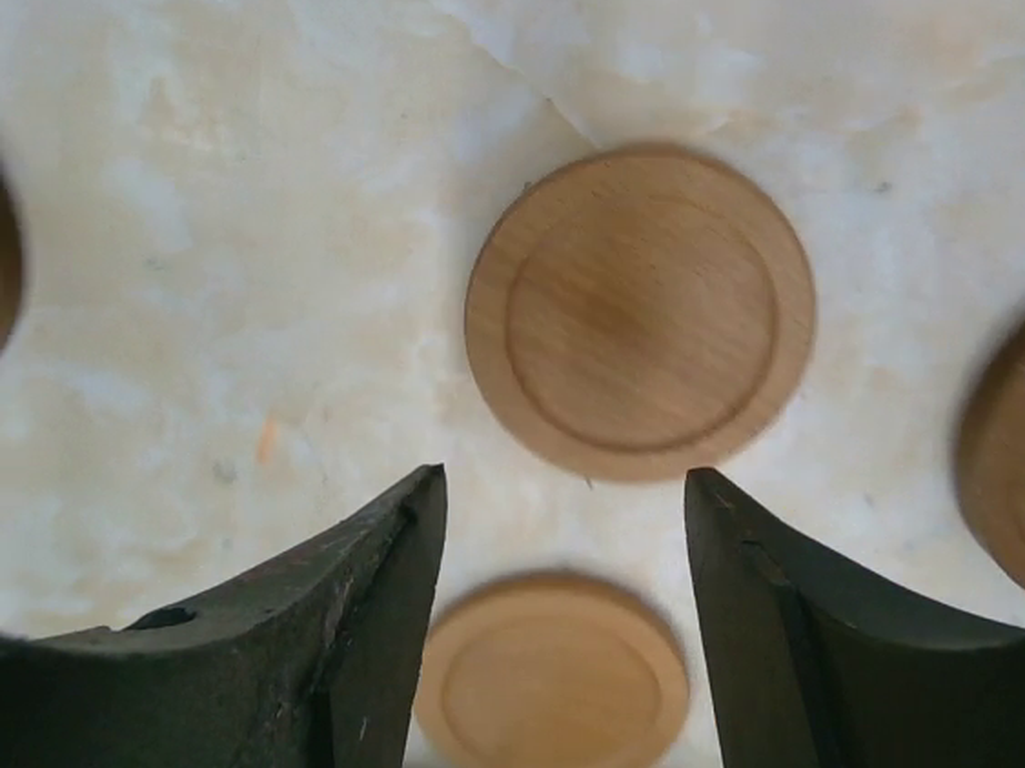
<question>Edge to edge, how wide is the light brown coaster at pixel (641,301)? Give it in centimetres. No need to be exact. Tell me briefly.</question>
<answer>Best guess: 9 cm.</answer>
